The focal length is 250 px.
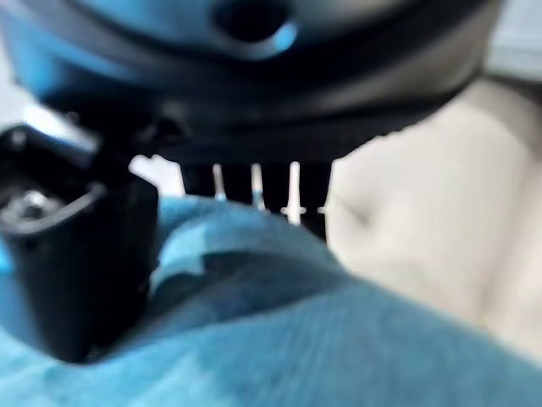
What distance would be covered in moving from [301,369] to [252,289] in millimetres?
26

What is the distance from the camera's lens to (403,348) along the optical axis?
0.206 feet

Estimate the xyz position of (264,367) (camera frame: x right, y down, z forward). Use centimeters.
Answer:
(-0.1, 3.9, 6.4)

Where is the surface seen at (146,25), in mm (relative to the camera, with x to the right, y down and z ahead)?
(-20, -30, 41)

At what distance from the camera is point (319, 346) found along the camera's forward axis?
6.6 cm

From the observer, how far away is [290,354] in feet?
0.215

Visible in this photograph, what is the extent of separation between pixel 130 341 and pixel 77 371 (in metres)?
0.013

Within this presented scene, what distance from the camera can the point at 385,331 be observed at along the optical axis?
0.065 metres

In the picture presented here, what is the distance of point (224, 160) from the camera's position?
0.078m

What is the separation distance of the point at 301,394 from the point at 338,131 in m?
0.063

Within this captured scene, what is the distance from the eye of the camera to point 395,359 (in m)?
0.062

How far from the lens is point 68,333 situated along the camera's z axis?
0.060 meters

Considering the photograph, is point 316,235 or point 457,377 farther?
point 316,235

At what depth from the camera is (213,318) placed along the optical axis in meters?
0.072

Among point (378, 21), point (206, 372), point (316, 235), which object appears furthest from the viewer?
point (316, 235)

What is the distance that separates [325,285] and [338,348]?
2.1 centimetres

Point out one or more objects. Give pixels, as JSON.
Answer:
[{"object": "cloth", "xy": [295, 340]}]

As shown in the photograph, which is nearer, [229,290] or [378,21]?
[378,21]
